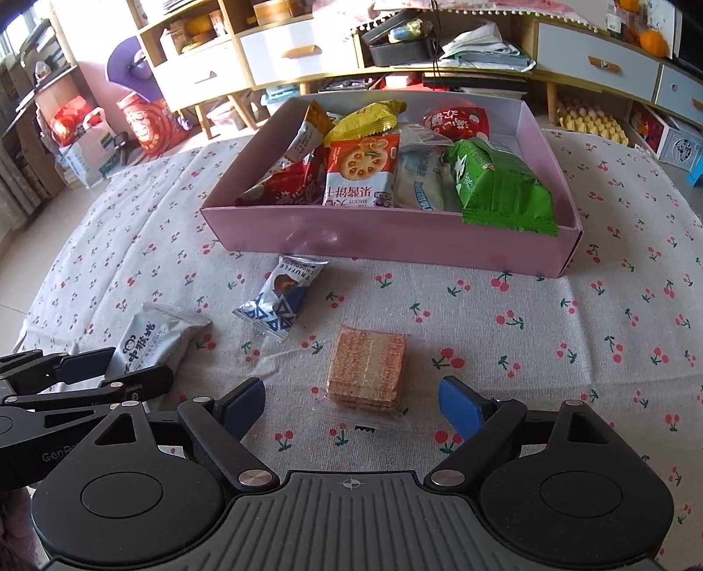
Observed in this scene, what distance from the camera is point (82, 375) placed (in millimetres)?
164

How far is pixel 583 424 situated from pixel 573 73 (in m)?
1.106

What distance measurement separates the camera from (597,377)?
146mm

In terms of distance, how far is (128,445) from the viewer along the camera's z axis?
0.058m

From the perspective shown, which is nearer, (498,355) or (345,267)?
(498,355)

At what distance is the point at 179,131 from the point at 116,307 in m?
1.327

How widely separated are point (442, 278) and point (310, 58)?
3.198 feet

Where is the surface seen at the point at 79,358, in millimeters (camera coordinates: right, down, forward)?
(-184, 38, 162)

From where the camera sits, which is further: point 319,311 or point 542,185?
point 319,311

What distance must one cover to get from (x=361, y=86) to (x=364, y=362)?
0.982 meters

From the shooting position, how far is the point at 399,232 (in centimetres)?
18.9

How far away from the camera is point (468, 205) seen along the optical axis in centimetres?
16.6

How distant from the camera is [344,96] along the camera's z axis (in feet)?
0.964

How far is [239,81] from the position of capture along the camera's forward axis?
2.920 ft

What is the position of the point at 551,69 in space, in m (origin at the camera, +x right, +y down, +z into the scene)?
(0.594, -0.700, 0.659)

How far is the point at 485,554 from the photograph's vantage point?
36mm

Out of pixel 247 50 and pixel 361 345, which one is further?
pixel 247 50

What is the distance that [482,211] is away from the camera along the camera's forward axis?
0.539 ft

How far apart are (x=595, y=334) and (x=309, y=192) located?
212mm

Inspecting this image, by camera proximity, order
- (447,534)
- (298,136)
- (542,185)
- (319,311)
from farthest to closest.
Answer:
(298,136), (319,311), (542,185), (447,534)

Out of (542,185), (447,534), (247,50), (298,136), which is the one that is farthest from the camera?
(247,50)

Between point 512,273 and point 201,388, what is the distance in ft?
0.684

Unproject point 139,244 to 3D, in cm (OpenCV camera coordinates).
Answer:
(-21.7, -5.9, 27.8)
